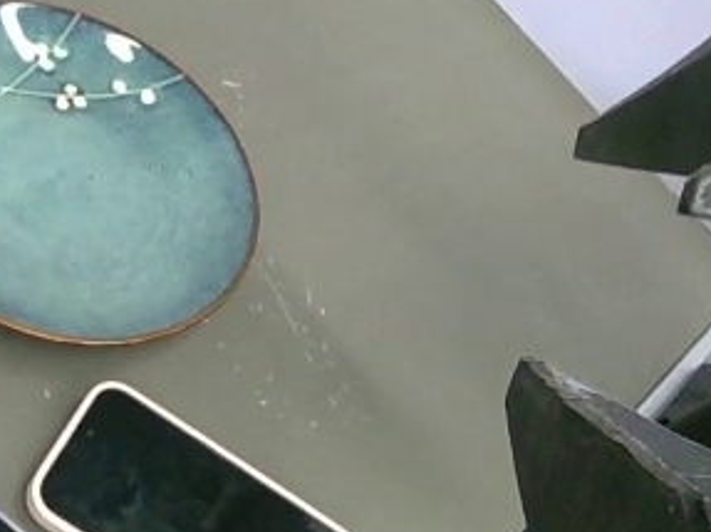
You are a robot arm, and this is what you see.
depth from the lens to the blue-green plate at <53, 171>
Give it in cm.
Around 47.7 cm.
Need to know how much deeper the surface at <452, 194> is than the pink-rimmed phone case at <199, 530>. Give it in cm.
Around 24.6 cm.
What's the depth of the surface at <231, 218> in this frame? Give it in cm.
Around 50.6 cm.
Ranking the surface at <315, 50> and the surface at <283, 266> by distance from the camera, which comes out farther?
The surface at <315, 50>.
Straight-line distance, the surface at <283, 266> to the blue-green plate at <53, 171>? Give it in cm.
Around 13.8 cm.
